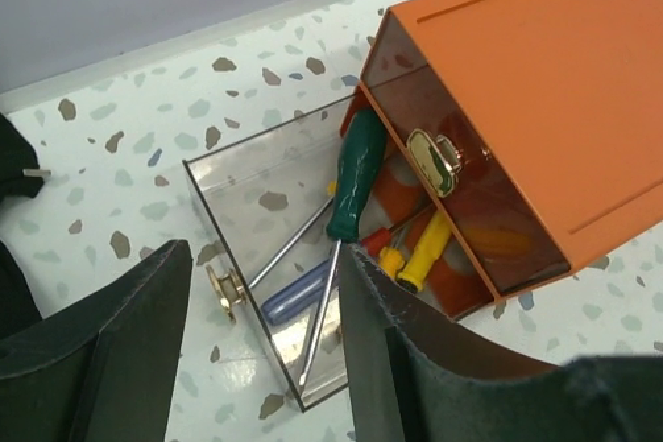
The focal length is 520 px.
The arm nudges the yellow handle @ (x=431, y=244) directly toward the blue handle @ (x=302, y=293). In which image direction does the yellow handle @ (x=431, y=244) move, right or left? left
If a hand at the photo's centre reaches for the yellow handle @ (x=431, y=244), does it go right or left? right
